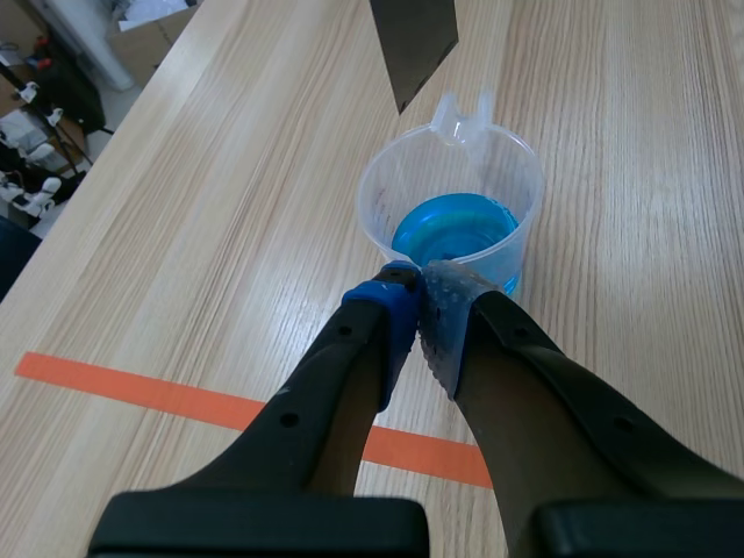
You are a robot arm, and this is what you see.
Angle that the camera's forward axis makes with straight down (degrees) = 34
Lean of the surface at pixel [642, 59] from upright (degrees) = 90
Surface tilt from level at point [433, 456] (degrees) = 1
